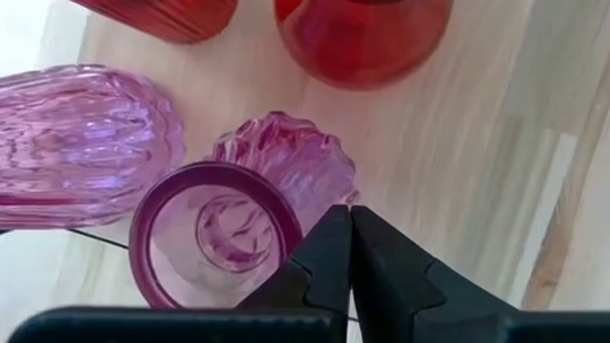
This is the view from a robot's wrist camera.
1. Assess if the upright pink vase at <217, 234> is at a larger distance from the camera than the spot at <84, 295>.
no
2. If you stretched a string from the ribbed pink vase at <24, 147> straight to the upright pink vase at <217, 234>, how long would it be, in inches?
Close to 2.5in.
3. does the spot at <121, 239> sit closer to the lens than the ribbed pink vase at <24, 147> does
no
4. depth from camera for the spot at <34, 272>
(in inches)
Somewhere near 10.5in.
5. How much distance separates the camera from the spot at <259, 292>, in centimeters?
Somewhere near 6.5cm.
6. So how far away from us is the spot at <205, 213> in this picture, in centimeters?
The spot at <205, 213> sits about 12.7cm away.
